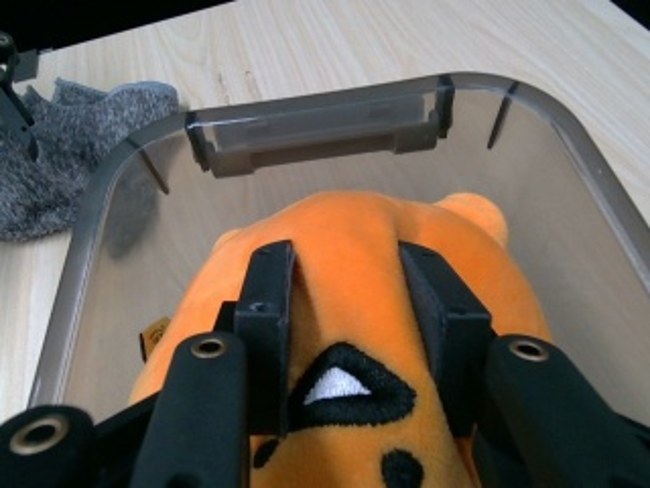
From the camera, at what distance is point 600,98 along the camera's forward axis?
0.331 meters

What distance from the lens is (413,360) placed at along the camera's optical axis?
76mm

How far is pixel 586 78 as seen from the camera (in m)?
0.345

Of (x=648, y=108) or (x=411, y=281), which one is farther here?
(x=648, y=108)

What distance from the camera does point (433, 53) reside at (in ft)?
1.222

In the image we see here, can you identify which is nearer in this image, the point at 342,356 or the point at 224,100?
the point at 342,356

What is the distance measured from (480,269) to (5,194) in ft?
0.986

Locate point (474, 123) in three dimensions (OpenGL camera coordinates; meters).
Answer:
(0.055, 0.045, -0.167)

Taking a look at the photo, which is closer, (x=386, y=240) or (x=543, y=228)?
(x=386, y=240)

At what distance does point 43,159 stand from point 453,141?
0.820ft

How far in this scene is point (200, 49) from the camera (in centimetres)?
40.0

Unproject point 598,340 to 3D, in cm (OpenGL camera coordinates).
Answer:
(8.0, -2.8, -13.5)

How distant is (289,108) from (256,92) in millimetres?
217

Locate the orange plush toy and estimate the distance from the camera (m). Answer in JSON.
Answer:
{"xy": [376, 253], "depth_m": 0.094}

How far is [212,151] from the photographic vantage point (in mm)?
168

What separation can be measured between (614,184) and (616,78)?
27.1 cm

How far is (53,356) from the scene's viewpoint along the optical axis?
0.113 metres

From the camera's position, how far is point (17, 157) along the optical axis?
27.4 cm
